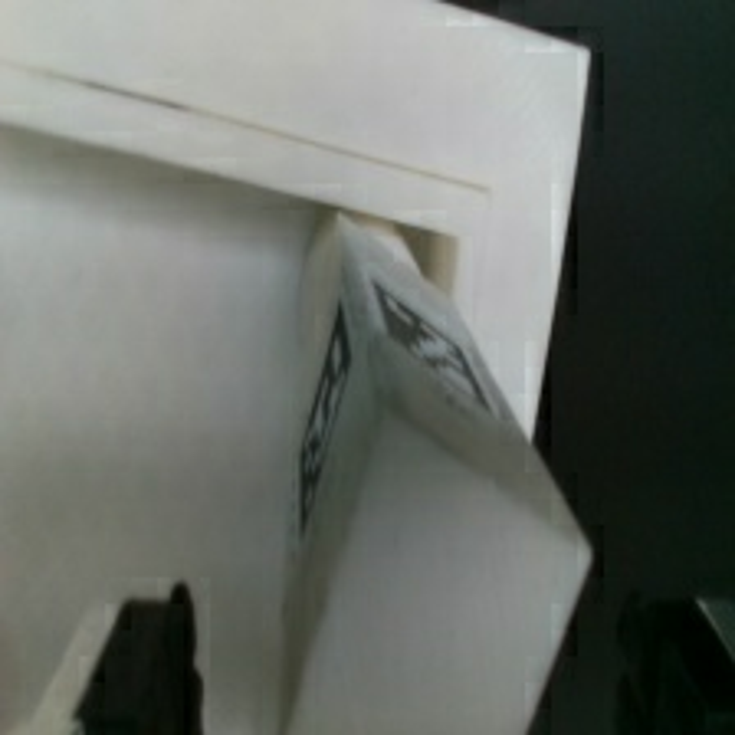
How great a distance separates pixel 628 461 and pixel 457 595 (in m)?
0.137

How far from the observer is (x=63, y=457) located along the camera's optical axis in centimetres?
14.9

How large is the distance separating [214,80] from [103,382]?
6.7cm

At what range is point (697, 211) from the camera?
0.162 meters

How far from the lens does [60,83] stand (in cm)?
10.5

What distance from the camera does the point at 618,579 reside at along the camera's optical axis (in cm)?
18.7

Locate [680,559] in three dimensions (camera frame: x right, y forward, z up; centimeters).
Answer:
(11.2, 18.9, -4.0)

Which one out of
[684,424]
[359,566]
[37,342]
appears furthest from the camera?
[684,424]

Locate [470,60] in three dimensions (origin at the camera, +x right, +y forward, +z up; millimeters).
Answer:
(22, 115, 38)

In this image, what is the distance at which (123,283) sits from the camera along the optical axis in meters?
0.142

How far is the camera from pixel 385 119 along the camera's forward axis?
115 millimetres

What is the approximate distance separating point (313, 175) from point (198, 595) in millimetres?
91

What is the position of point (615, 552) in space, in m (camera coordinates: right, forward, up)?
(0.086, 0.184, -0.038)

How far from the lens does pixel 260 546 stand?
163mm

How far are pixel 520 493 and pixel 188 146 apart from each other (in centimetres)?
8.2

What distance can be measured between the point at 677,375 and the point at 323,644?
155mm

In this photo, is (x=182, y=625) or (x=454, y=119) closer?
(x=182, y=625)

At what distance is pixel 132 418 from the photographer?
0.490 feet

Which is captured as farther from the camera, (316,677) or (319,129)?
(319,129)

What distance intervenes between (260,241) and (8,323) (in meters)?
0.068

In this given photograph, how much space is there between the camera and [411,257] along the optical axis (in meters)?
0.126

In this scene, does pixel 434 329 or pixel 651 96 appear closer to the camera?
pixel 434 329

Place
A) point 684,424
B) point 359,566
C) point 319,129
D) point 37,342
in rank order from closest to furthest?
point 359,566 < point 319,129 < point 37,342 < point 684,424
